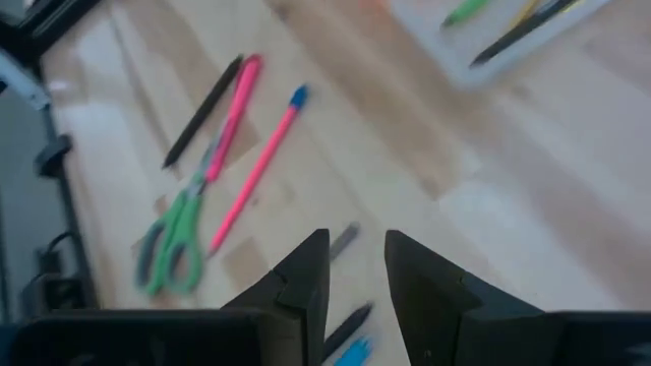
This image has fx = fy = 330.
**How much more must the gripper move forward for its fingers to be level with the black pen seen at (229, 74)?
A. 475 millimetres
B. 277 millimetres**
B.

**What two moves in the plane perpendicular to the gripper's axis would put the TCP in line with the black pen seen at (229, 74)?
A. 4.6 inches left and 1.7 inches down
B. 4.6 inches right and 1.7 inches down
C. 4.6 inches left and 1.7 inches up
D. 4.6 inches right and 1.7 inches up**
C.

